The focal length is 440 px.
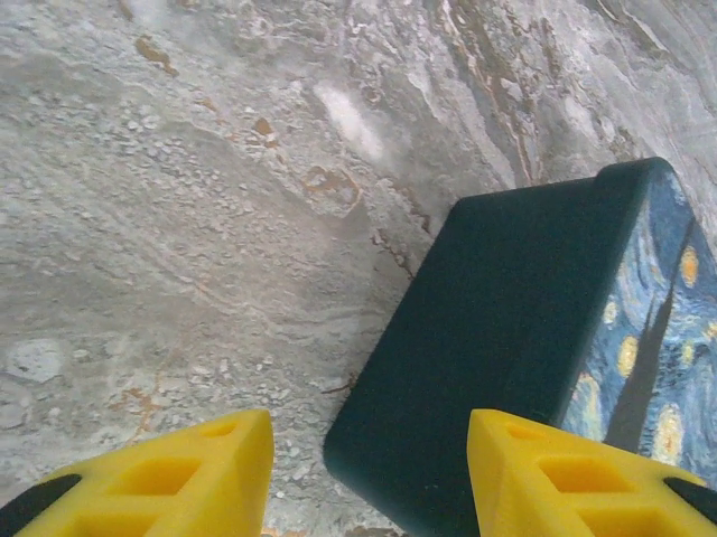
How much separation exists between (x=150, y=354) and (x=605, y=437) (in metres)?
0.120

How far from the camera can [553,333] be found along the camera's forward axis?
0.114 m

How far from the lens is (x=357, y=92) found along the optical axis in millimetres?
155

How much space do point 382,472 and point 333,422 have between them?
3.0 cm

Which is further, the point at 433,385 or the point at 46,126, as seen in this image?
the point at 433,385

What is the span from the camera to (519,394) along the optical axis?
111mm

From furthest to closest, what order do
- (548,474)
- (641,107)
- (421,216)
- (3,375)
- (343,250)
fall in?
(641,107), (421,216), (343,250), (3,375), (548,474)

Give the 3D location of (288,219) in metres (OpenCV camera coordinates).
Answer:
(-0.024, -0.016, 0.140)

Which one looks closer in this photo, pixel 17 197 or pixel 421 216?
pixel 17 197

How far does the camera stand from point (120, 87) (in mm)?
112

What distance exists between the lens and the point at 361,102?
156mm

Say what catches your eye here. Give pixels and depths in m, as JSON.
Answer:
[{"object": "bench", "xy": [168, 224], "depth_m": 0.119}]

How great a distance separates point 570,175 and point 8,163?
9.40 inches

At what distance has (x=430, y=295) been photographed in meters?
0.158

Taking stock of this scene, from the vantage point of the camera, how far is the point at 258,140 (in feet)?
0.439

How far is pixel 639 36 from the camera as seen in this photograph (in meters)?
0.284

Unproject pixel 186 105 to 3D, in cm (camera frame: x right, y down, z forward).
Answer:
(-4.9, -4.6, 12.1)

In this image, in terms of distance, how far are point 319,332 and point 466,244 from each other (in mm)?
62
